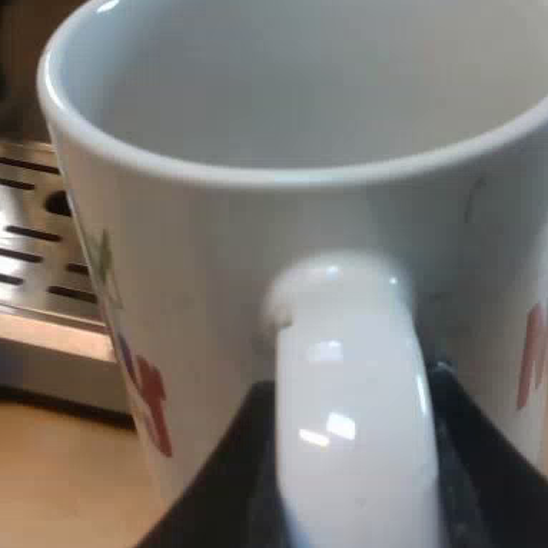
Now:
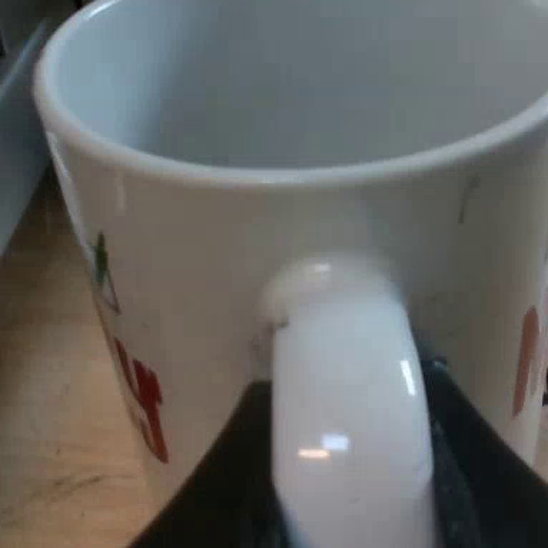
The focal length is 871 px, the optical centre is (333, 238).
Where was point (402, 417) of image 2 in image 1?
moved
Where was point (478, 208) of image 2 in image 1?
moved
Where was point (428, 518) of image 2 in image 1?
moved
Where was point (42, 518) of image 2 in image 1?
out of view
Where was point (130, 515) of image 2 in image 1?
out of view
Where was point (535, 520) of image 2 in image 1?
on the gripper
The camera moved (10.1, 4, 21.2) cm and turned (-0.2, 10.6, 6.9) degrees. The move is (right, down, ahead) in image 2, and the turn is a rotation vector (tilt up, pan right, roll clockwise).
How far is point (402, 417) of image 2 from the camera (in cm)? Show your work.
Same point in image 1: it moved, so can't triangulate
Depth by eye ≈ 8.7 cm
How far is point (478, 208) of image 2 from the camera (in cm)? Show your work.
Same point in image 1: it moved, so can't triangulate
Depth by eye ≈ 11.4 cm
